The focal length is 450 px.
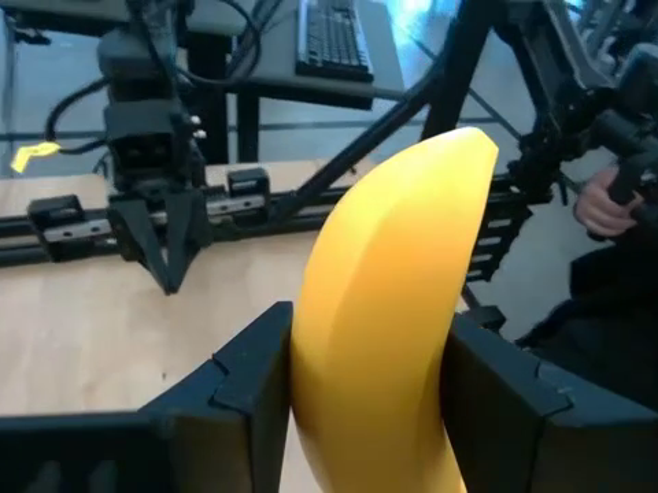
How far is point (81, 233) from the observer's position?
0.353 m

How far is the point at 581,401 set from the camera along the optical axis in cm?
6.1

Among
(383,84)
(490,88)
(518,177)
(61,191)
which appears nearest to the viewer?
(61,191)

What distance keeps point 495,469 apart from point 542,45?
76.8 cm

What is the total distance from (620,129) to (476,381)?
644 mm

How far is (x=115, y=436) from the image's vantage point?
0.035 meters

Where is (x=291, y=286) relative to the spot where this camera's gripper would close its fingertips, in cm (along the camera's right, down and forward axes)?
(-5.7, 3.1, 45.0)

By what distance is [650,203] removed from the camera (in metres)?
0.546

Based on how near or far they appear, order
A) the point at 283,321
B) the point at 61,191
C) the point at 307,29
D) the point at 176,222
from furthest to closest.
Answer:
1. the point at 307,29
2. the point at 61,191
3. the point at 176,222
4. the point at 283,321

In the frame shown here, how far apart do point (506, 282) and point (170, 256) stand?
4.986ft

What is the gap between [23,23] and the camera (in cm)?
75.9

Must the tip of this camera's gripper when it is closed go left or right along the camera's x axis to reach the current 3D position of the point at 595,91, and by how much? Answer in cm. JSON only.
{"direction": "right", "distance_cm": 35.2}

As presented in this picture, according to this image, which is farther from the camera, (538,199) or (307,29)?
(307,29)

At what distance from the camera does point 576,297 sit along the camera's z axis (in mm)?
906

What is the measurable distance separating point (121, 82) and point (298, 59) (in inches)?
21.58

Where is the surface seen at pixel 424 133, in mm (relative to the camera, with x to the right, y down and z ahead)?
(130, -154, 607)

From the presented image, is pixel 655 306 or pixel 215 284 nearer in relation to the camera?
pixel 215 284

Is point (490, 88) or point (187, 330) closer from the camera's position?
point (187, 330)

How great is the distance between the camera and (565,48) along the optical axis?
638mm

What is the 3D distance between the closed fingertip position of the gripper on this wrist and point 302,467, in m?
0.352

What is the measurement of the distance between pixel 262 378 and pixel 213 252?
1.742ft

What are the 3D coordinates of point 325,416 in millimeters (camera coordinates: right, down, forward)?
(-1, 28, 74)

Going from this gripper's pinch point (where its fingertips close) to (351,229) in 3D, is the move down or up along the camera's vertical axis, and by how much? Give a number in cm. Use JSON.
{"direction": "up", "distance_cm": 2.3}

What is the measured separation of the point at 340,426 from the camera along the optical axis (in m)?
0.074

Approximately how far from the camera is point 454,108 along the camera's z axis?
22.73 inches

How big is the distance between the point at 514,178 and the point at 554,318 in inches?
12.92

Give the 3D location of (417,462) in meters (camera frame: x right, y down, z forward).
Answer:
(0.016, 0.039, 0.080)
